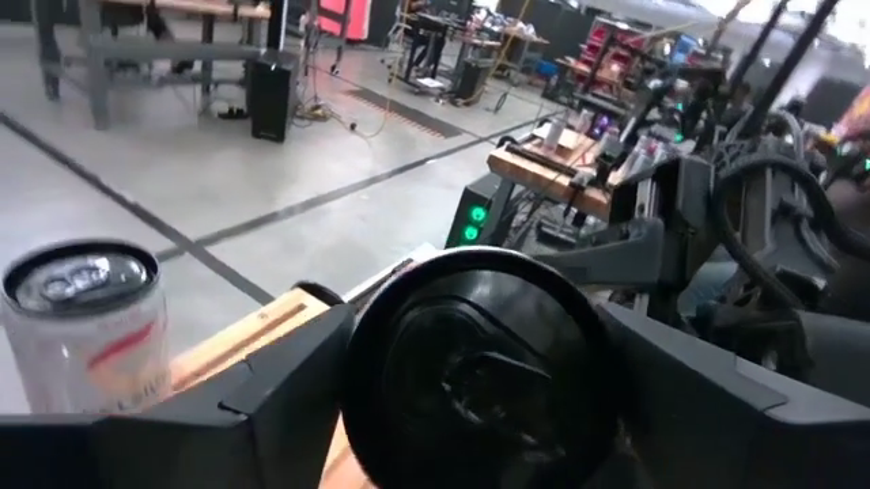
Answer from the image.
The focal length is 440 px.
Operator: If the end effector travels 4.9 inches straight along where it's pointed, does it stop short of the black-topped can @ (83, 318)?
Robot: No.
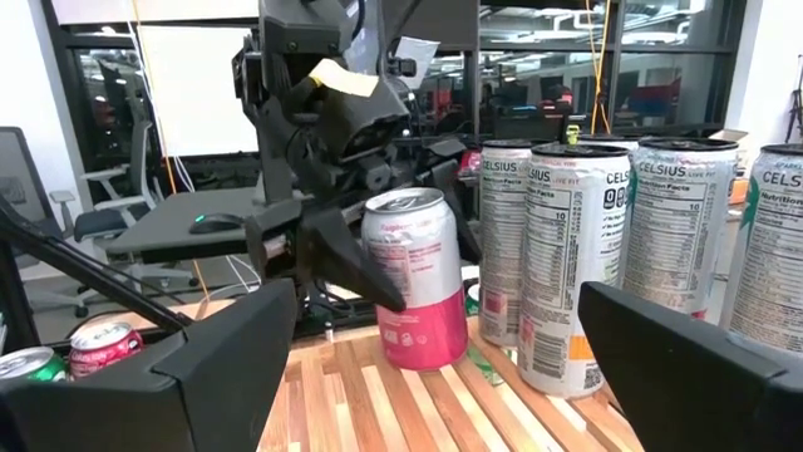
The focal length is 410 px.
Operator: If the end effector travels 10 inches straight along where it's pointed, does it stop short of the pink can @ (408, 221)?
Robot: No.
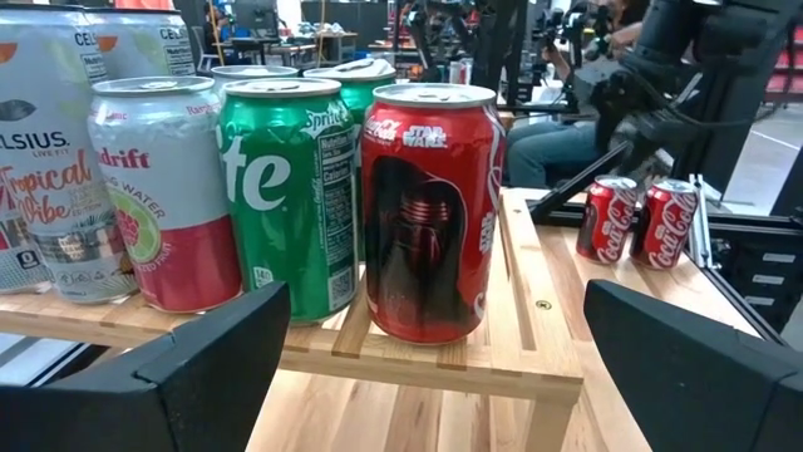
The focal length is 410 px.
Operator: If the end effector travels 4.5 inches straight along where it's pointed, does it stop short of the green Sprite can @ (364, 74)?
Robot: Yes.
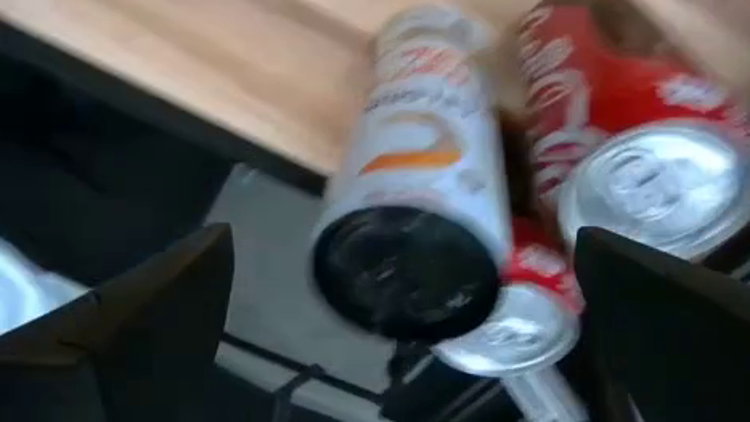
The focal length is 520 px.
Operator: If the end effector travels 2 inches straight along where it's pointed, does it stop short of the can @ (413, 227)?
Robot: No.
